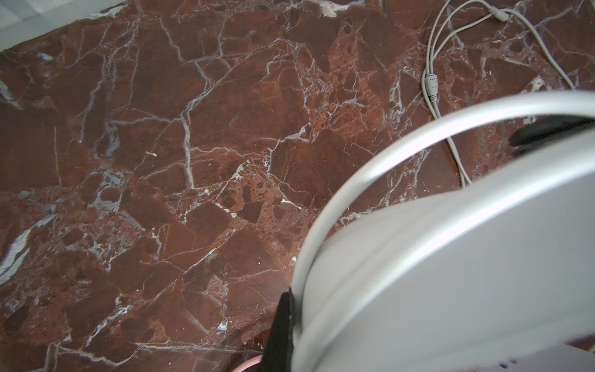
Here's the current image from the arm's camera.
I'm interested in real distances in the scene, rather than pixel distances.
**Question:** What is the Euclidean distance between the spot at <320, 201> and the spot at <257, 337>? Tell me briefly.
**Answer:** ~6.7in

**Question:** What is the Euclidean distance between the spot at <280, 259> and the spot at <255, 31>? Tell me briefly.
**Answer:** ~10.5in

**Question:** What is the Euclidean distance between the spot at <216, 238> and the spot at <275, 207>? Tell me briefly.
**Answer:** ~3.0in

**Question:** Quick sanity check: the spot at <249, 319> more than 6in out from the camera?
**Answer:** yes

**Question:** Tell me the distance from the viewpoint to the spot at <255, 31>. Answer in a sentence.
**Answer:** The spot at <255, 31> sits about 10.3in away.

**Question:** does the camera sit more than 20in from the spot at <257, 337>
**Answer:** no

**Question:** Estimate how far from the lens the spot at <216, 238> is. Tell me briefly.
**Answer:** Maybe 9.7in.

